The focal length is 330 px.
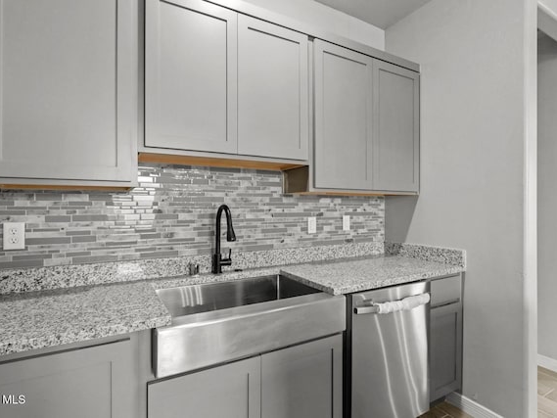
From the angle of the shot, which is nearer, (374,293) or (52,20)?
(52,20)

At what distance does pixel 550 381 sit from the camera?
239 centimetres

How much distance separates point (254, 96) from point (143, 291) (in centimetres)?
109

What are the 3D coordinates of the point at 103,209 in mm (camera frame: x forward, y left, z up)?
(1597, 873, -5)

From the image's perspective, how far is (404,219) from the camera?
248 cm

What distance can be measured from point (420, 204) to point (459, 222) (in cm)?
31

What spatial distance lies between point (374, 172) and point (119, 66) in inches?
60.8

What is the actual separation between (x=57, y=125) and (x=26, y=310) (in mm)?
695

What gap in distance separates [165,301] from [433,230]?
1.79 m

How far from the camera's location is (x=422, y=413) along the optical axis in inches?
72.6

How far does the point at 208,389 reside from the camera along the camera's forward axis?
1189mm

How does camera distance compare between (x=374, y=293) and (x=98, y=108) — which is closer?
(x=98, y=108)

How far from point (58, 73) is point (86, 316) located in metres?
0.93

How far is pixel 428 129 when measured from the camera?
7.53 ft

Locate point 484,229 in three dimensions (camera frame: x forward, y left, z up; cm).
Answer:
(198, -123, -12)

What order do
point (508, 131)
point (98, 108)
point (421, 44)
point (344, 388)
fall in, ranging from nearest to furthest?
point (98, 108) < point (344, 388) < point (508, 131) < point (421, 44)

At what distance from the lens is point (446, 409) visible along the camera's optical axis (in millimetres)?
2080

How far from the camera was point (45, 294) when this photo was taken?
1.38 m

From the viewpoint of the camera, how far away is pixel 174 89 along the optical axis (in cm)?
147

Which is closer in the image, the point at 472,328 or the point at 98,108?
the point at 98,108

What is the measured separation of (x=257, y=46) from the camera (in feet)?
5.54

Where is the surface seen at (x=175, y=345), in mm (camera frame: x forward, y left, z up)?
(1108, 354, -467)

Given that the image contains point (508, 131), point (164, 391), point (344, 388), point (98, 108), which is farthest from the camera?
point (508, 131)
